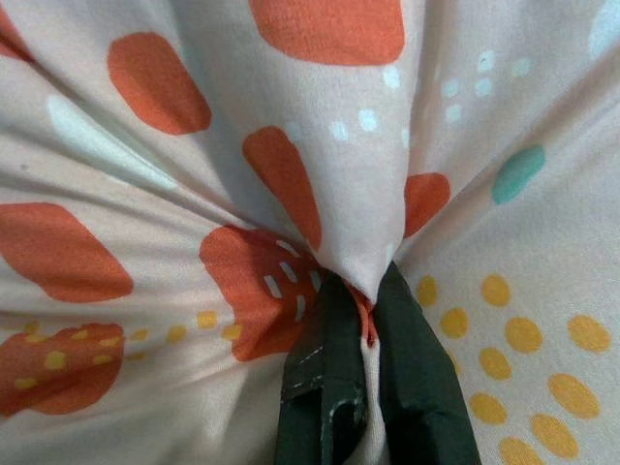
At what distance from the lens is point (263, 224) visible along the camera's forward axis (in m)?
0.09

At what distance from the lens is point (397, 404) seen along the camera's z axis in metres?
0.06

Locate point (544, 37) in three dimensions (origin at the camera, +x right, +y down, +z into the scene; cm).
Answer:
(3.8, -3.2, 6.4)

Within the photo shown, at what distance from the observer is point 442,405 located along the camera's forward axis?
0.06 m

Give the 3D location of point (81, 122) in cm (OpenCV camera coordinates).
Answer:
(-4.1, -2.0, 7.0)

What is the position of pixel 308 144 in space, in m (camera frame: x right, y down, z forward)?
(-0.001, -0.014, 0.061)

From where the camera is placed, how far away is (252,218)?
91mm

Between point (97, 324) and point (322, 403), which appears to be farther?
point (97, 324)

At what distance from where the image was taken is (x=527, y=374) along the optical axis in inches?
3.22

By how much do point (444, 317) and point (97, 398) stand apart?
8.0 centimetres

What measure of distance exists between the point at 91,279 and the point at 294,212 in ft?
0.15

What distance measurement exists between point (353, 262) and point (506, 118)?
0.04 m

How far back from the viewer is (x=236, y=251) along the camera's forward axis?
3.71 inches

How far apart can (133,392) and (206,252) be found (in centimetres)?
3.6

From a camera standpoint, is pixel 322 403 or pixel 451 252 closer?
pixel 322 403

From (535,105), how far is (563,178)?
0.051ft

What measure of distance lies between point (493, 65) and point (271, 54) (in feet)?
0.12

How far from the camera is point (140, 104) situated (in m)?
0.07

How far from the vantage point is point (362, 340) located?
0.232 ft

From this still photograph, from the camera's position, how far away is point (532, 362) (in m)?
0.08

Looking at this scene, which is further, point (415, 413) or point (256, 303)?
point (256, 303)
